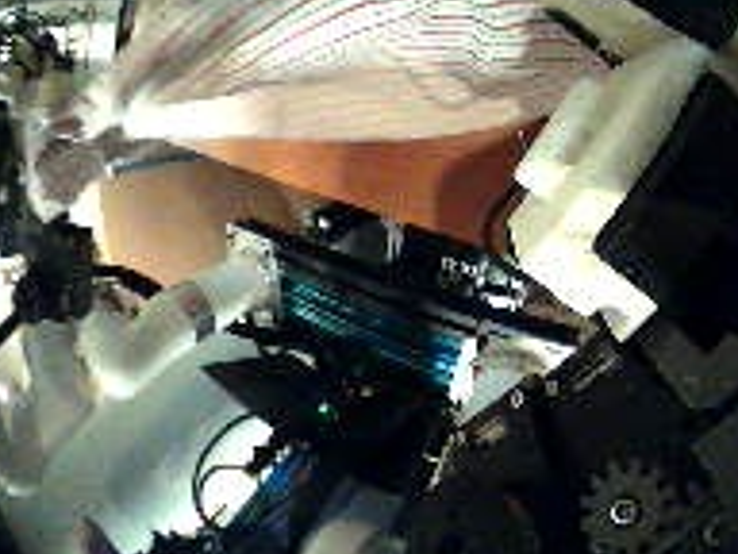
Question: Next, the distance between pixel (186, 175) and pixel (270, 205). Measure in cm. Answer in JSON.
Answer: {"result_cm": 94.0}

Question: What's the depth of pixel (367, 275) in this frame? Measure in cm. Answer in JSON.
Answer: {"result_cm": 41.9}

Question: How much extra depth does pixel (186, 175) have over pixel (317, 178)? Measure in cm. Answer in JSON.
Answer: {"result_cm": 152.3}

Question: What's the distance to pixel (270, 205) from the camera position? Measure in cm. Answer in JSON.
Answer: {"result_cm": 145.2}

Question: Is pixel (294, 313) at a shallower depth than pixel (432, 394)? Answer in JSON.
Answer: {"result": false}

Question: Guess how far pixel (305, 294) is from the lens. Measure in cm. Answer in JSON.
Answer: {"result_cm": 49.5}

